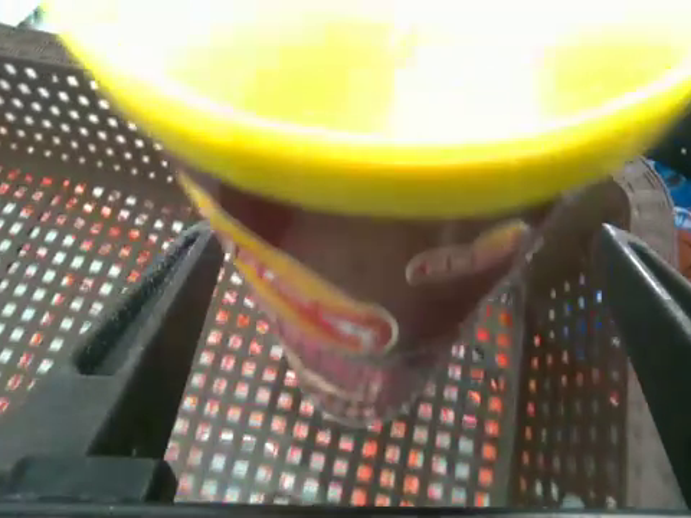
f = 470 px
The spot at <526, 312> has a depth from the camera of 242 mm.
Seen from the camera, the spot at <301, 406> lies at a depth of 229 mm.
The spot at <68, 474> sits 65 mm from the camera.
